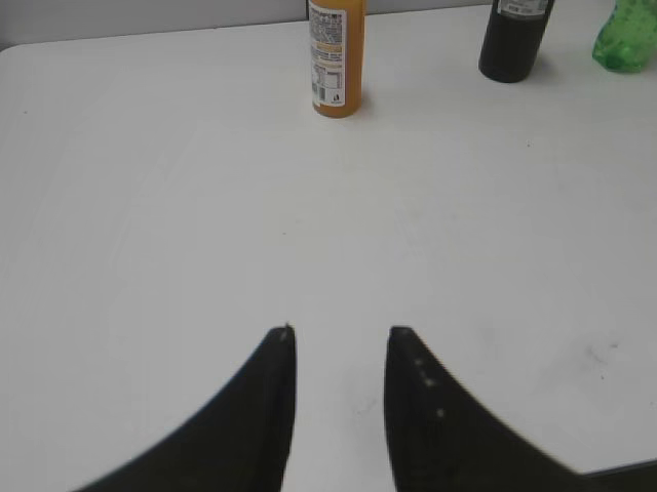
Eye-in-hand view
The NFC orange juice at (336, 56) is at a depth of 47.3 centimetres.
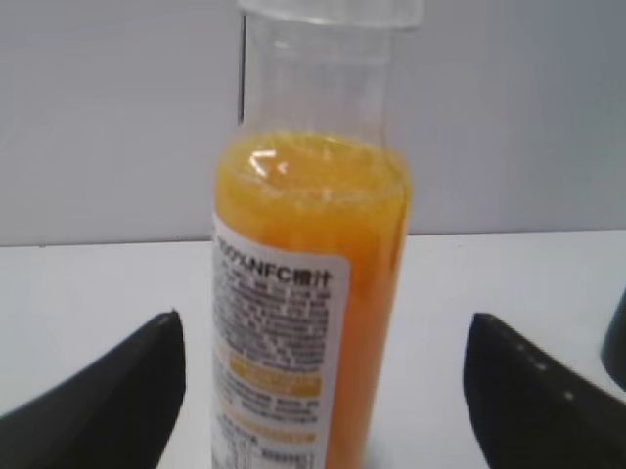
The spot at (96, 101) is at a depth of 27.7 centimetres.
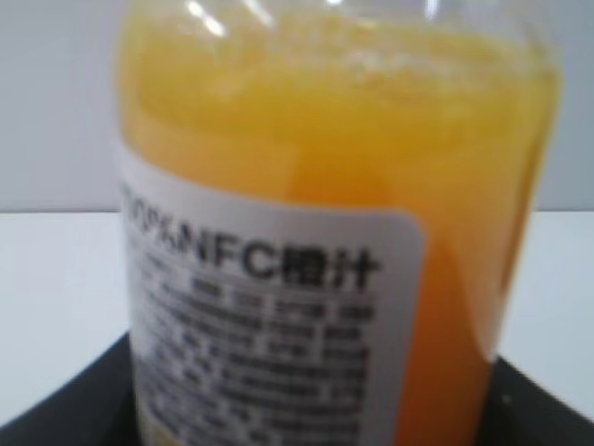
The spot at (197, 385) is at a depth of 6.1 centimetres.
